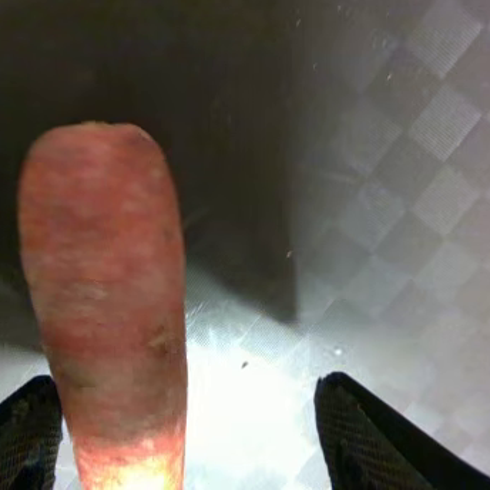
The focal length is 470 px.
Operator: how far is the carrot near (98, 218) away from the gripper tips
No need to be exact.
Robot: The Euclidean distance from the gripper fingertips to the carrot near (98, 218) is 0.04 m.
